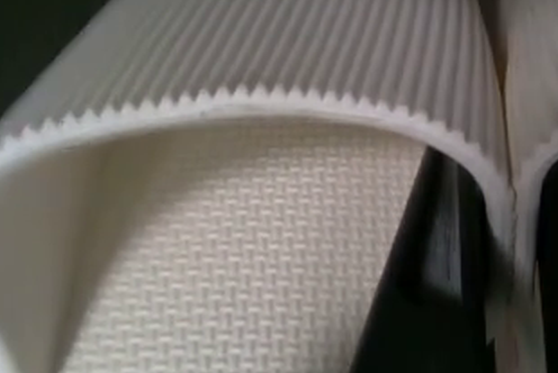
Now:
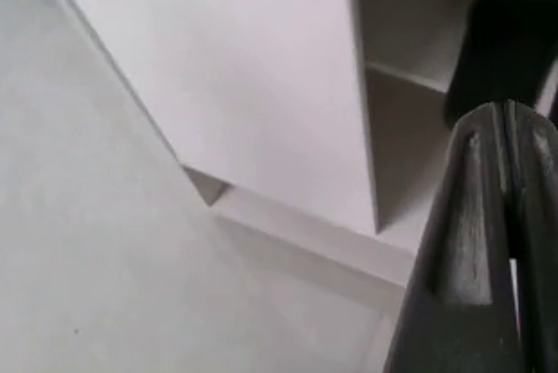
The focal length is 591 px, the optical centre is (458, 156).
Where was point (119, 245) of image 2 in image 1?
out of view
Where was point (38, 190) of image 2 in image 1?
out of view
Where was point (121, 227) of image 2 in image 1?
out of view
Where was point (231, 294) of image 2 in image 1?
out of view
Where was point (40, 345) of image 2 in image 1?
out of view
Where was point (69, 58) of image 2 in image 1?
out of view
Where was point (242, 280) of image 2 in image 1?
out of view
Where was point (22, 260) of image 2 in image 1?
out of view
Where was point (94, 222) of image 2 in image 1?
out of view
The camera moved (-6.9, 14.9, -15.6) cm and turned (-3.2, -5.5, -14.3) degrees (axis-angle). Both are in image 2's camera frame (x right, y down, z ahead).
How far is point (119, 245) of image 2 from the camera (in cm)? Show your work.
In image 1: out of view, so can't triangulate
Depth ≈ 85.7 cm
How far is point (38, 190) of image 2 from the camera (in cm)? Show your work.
In image 1: out of view, so can't triangulate
Depth ≈ 90.2 cm
